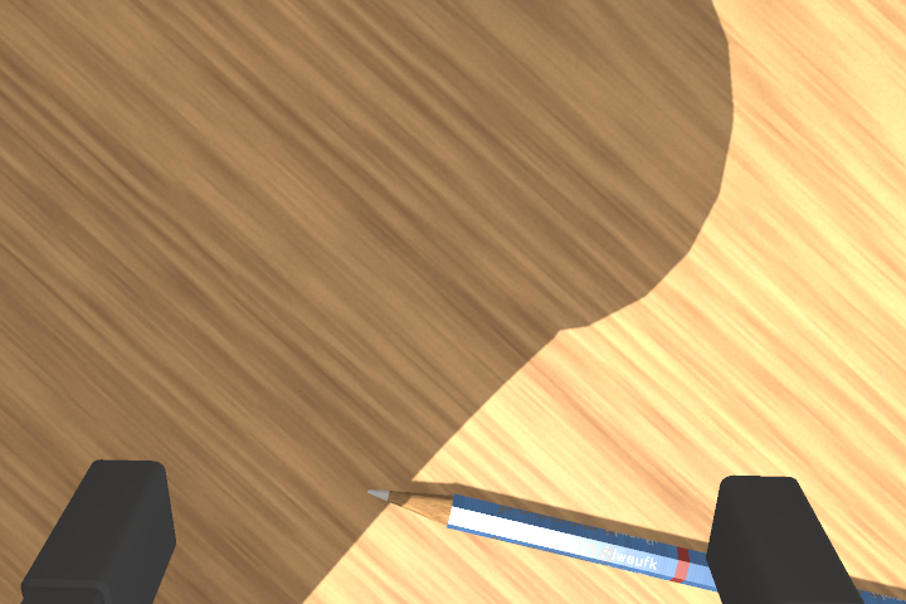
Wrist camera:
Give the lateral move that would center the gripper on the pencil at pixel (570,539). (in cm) Right by 3 cm
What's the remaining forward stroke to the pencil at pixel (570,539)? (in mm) 69 mm
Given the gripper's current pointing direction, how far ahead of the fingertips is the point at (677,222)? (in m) 0.10 m
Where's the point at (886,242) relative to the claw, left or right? Right
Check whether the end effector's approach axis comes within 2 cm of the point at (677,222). No
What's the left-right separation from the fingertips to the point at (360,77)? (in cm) Left by 2 cm
